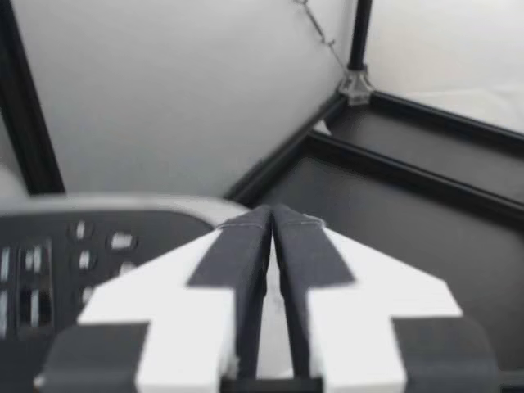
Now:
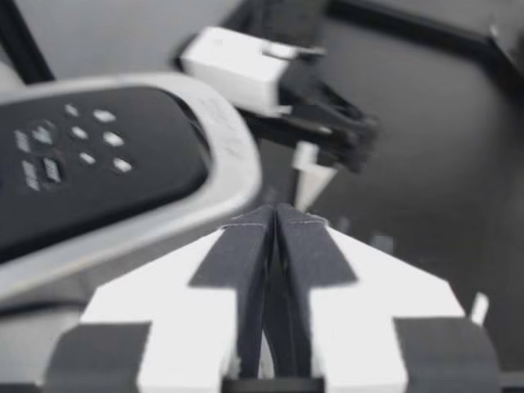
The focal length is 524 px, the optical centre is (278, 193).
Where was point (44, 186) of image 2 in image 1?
[15, 328]
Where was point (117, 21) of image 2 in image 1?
[149, 150]
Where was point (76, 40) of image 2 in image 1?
[102, 163]
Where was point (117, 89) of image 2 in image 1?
[142, 211]
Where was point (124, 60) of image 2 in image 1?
[147, 191]
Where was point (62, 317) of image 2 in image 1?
out of view
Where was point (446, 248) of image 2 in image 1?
out of view
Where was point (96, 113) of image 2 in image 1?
[109, 237]
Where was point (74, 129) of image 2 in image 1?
[77, 255]
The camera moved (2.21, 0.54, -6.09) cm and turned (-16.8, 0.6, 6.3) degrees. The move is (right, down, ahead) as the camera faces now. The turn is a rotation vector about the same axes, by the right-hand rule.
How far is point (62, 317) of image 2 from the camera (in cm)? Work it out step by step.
In image 1: out of view, so can't triangulate
Depth by eye ≈ 20.9 cm
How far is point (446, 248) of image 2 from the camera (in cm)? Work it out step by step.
In image 1: out of view, so can't triangulate
Depth by eye ≈ 52.8 cm
